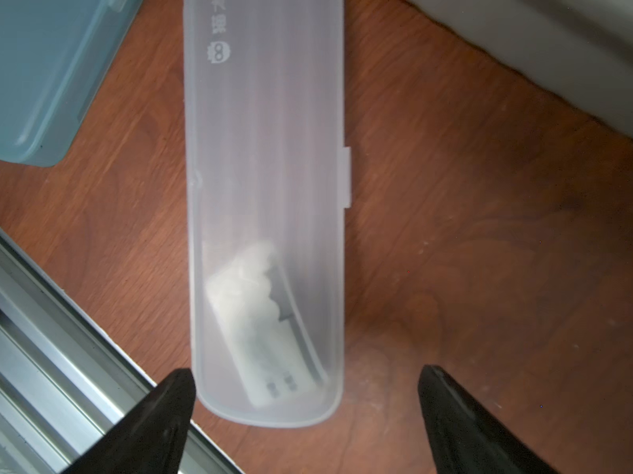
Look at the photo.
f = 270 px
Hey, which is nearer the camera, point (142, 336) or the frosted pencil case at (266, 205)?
frosted pencil case at (266, 205)
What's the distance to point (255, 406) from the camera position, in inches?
5.0
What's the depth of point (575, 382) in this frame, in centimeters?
12.9
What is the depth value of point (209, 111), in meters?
0.127
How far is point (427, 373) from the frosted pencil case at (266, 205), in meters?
0.089
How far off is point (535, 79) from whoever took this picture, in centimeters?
11.9
